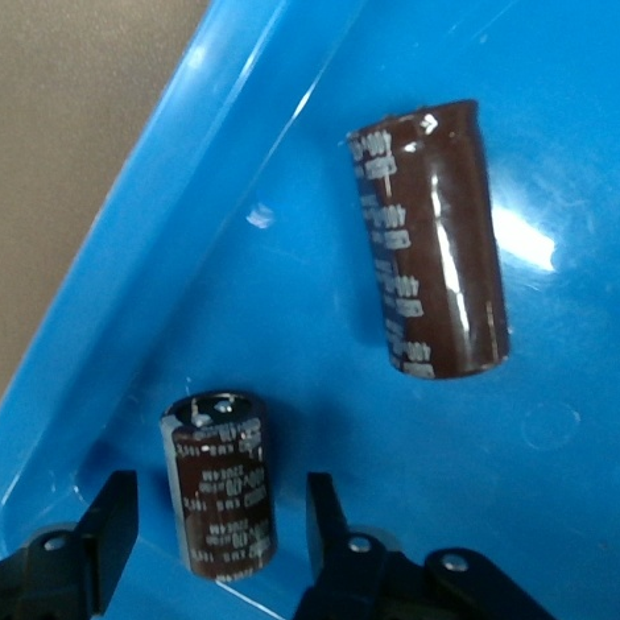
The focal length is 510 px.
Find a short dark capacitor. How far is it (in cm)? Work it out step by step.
Pixel: (220, 484)
Opposite edges: (208, 392), (232, 580)
Apparent size = sqrt((232 - 208)**2 + (580 - 392)**2) = 190 px
Real size ~ 5.1 cm
Depth = focal length * real size / apparent size = 510 * 5.1 / 190 = 13.7 cm
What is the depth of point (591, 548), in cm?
15.8
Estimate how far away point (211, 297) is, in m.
0.146
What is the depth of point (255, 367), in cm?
15.1
